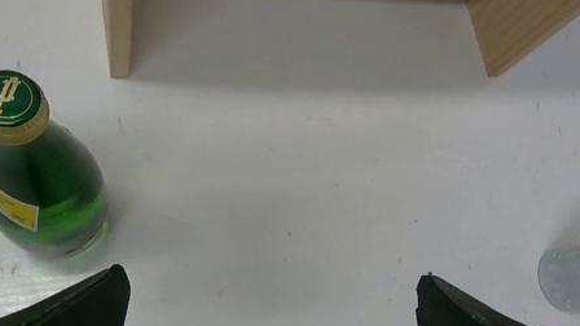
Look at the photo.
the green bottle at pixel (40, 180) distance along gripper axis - 91 millimeters
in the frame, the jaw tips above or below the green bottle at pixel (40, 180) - below
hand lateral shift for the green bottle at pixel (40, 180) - 118 millimeters left
